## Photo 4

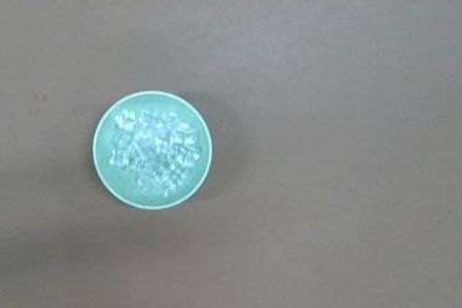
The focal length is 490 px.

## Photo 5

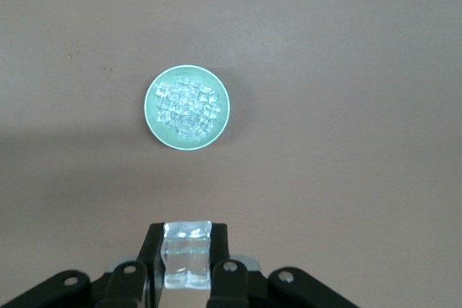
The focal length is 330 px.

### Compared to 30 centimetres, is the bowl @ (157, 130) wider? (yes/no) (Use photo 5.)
no

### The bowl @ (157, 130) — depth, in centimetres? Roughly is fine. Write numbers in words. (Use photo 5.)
fifty-three centimetres

